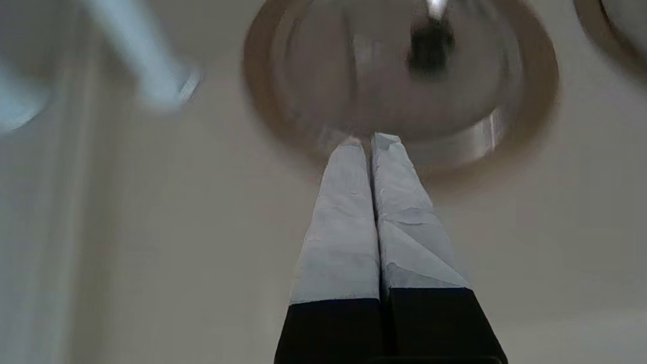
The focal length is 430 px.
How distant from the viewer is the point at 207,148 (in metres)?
0.403

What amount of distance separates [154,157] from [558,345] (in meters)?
0.377

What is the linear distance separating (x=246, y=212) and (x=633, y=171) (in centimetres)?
35.0

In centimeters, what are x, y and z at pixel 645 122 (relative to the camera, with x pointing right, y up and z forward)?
(30.7, 5.6, 39.8)

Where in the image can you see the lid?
(354,65)

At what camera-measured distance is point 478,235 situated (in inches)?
14.12

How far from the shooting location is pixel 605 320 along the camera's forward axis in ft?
1.076

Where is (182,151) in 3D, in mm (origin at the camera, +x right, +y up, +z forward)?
(-133, 29, 402)

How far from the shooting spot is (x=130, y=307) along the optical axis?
1.123 ft

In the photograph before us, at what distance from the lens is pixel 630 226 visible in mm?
358

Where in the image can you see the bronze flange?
(537,84)

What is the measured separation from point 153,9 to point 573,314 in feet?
1.693

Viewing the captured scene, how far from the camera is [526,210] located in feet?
1.202

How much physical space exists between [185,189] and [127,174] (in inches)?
2.29

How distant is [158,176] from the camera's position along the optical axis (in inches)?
15.44

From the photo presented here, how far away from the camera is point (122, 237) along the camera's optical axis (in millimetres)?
368
